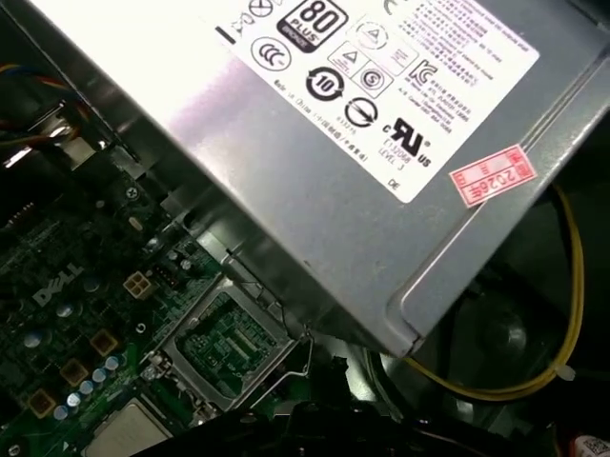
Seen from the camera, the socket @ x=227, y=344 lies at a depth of 19.1cm.
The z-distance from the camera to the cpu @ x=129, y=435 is 17.2cm.
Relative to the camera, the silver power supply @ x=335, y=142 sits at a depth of 6.5cm.
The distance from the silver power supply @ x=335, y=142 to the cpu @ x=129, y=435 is 17.5cm.
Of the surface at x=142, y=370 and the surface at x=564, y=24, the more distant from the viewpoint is the surface at x=142, y=370.
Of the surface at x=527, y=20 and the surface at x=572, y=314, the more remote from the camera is the surface at x=572, y=314.
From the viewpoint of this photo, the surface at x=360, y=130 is 6.6cm away.
